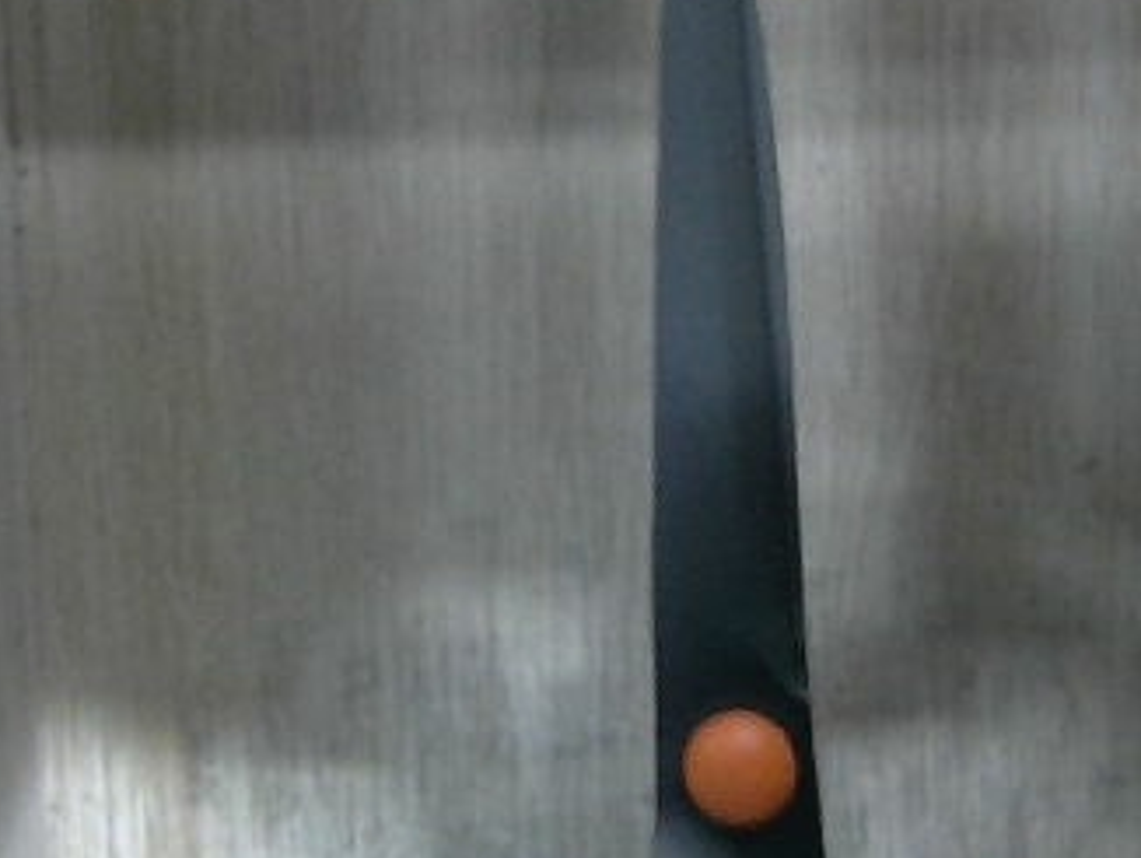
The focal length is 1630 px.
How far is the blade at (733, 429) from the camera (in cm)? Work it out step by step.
Real span ≈ 1.2 cm
Edge pixels: (656, 429), (792, 429)
Apparent span = 792 - 656 = 136 px
Depth = focal length × real span / apparent span = 1630 × 1.2 / 136 = 14.4 cm
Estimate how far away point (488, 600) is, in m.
0.17
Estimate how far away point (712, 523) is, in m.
0.14
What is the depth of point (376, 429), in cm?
16.9
